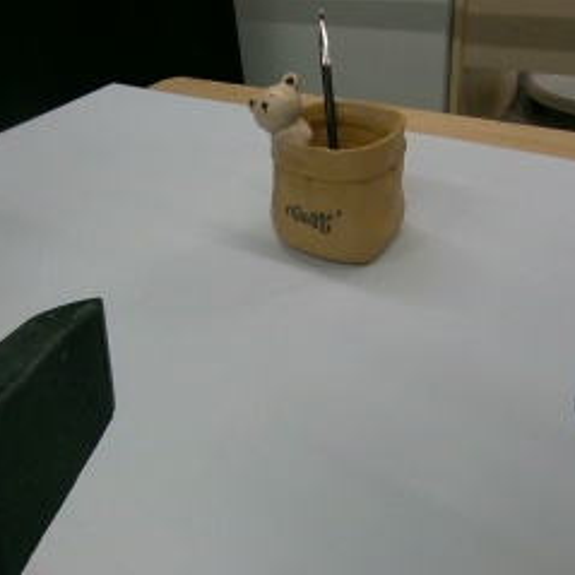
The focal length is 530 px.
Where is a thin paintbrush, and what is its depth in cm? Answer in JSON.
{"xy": [325, 42], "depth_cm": 32.6}
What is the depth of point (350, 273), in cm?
31.6
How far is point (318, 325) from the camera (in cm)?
28.3
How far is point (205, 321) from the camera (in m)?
0.296
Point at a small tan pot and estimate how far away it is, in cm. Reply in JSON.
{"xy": [338, 196], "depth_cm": 28.9}
